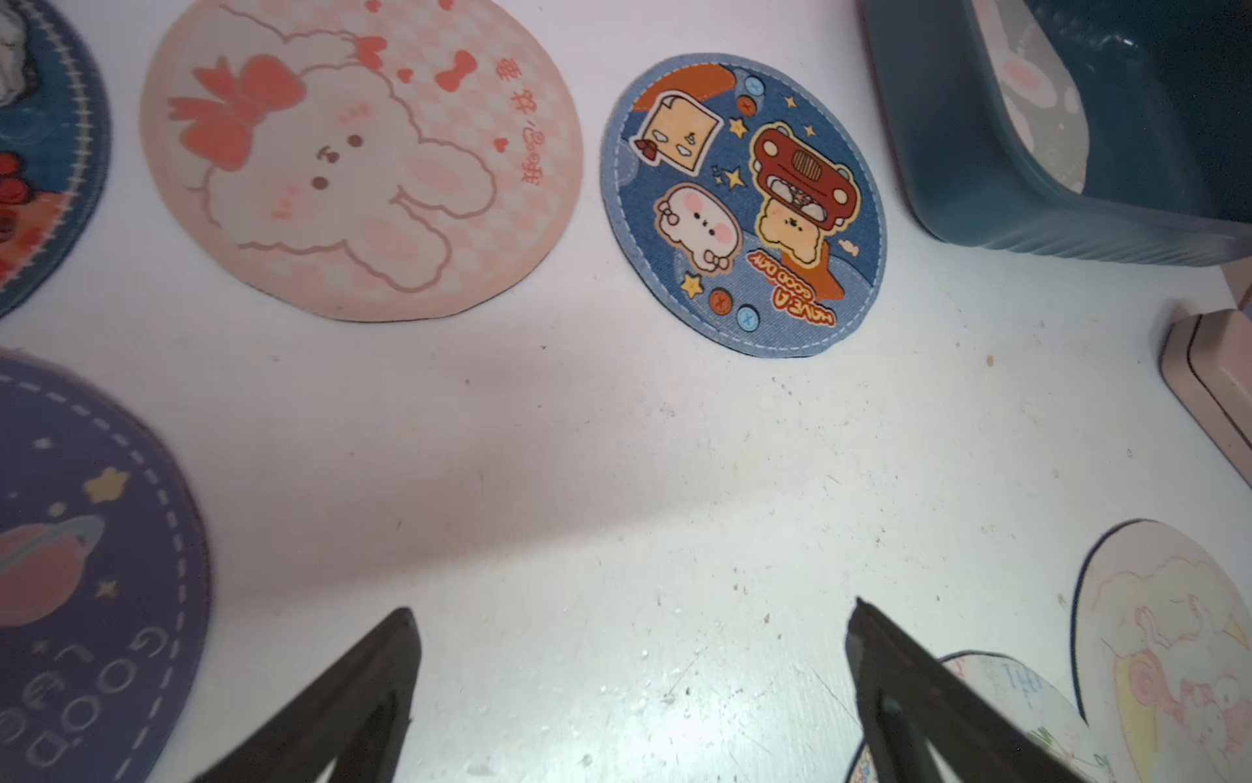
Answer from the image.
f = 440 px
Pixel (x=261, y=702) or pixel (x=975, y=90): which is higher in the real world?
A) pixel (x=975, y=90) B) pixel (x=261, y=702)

A

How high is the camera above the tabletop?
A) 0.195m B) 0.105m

A

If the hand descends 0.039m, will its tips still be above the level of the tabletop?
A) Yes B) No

A

